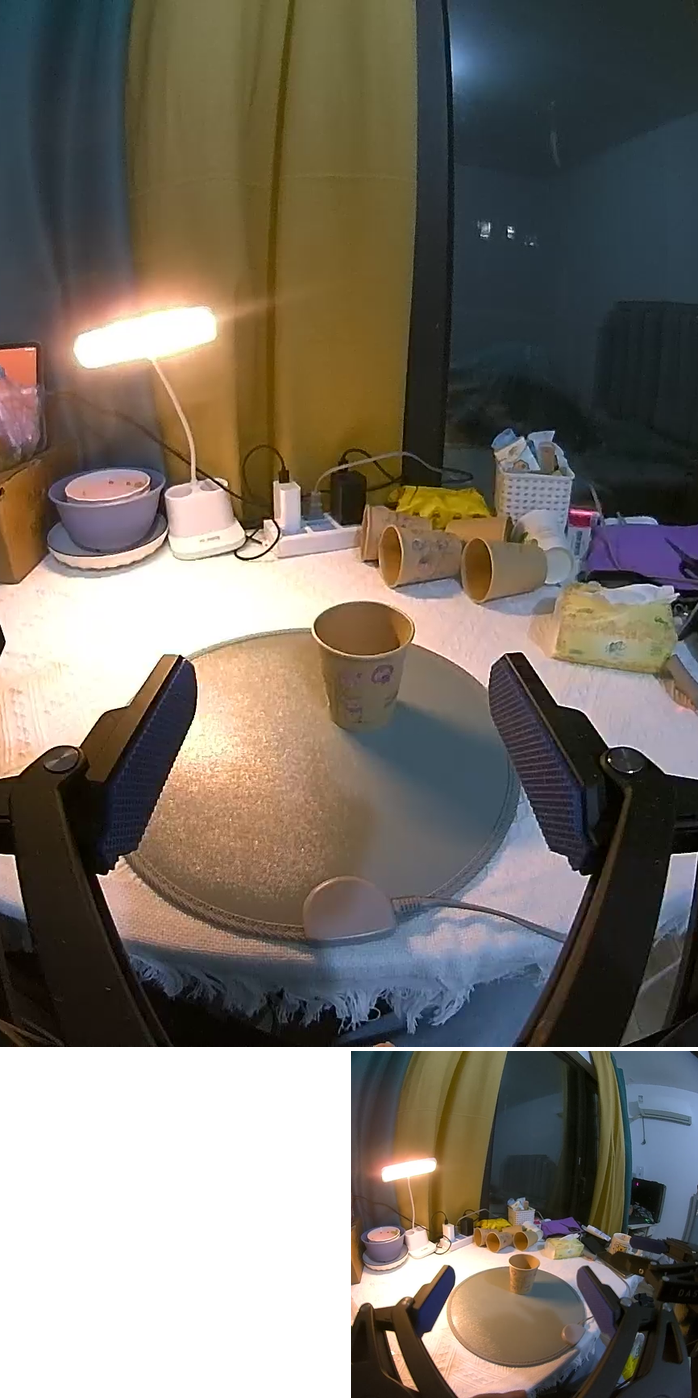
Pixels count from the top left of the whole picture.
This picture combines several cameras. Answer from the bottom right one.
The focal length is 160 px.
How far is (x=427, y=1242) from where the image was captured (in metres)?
0.530

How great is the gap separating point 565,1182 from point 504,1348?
124.9 centimetres

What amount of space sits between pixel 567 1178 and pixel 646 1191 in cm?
113.6

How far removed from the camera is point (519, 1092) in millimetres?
820

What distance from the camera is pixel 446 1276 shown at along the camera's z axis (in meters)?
0.099

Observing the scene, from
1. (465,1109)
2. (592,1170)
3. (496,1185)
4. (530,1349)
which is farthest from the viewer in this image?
(592,1170)

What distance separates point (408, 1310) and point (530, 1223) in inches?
26.29

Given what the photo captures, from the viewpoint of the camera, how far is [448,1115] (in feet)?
1.393

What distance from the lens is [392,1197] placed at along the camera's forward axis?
41.9cm

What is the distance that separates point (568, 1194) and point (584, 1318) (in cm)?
112.0

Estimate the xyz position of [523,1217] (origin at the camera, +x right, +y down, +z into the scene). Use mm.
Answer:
(-3, -32, 726)

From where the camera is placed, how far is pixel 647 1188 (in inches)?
59.39

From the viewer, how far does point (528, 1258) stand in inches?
16.05

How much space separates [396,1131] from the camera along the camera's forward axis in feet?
1.141

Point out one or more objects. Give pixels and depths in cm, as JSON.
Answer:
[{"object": "round grey mat", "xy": [515, 1321], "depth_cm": 29.5}, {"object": "cup", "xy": [524, 1277], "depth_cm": 35.4}]

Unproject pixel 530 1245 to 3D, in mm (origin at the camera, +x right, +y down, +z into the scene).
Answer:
(24, 79, 612)

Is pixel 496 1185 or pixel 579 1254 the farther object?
pixel 496 1185

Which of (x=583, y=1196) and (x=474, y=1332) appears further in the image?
(x=583, y=1196)
